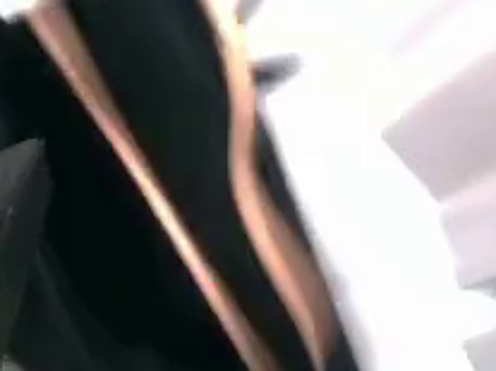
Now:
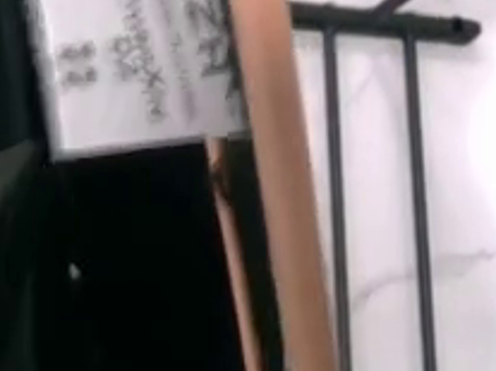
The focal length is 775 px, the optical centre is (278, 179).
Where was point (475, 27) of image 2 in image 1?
[298, 62]
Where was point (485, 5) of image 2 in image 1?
[306, 40]
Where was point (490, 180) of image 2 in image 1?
[353, 197]
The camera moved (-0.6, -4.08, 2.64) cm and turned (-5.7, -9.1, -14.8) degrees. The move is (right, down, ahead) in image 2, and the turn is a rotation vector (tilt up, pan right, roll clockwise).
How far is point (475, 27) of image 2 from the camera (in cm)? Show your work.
In image 1: (298, 62)
Lens distortion: small
Corrected for the turn = (298, 62) rotated by (5.7, 9.1, 14.8) degrees = (464, 5)
Shift in y = 5 - 27 = -22 px
Pixels from centre = 5 - 179 = -174 px
Depth = (focal length * move down - pixels from centre * move ahead) / shift = (775 * (-4.08) - (-174) * 2.64) / (-22) = (-3162 - (-459.36)) / (-22) = -2702.64 / (-22) = 122.8 cm
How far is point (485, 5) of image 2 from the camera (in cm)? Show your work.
In image 1: (306, 40)
Lens distortion: small
Corrected for the turn = (306, 40) rotated by (5.7, 9.1, 14.8) degrees = (479, -16)
Shift in y = -16 - 5 = -21 px
Pixels from centre = -16 - 179 = -195 px
Depth = (focal length * move down - pixels from centre * move ahead) / shift = (775 * (-4.08) - (-195) * 2.64) / (-21) = (-3162 - (-514.8)) / (-21) = -2647.2 / (-21) = 126.1 cm
